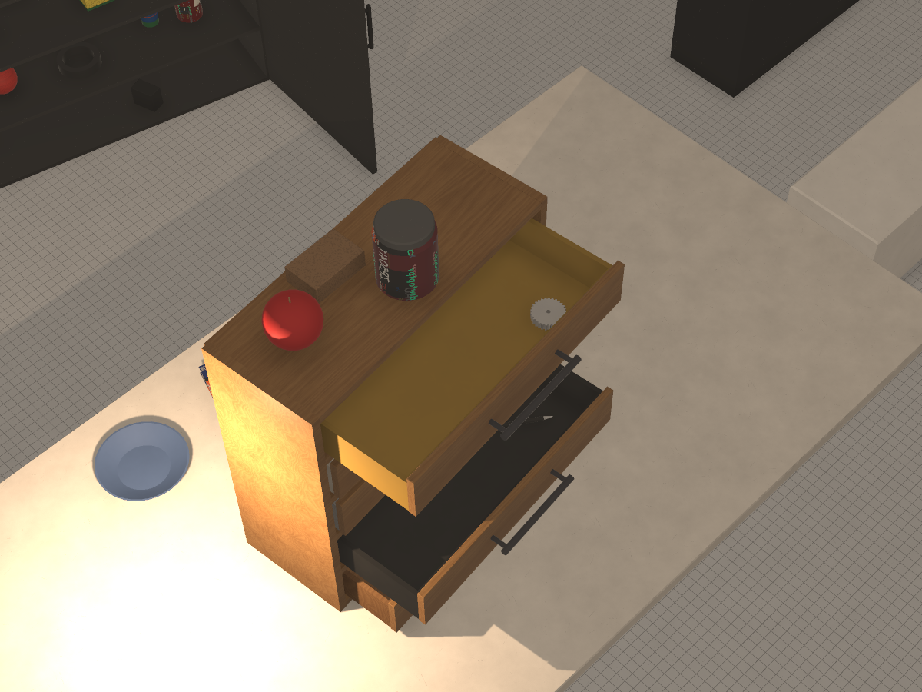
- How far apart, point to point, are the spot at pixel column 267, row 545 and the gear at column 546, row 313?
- 2.0 feet.
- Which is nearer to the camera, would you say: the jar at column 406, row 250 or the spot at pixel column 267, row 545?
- The jar at column 406, row 250.
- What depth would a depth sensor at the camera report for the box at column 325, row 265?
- 7.2 feet.
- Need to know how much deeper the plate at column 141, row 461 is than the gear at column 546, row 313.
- 1.2 feet.
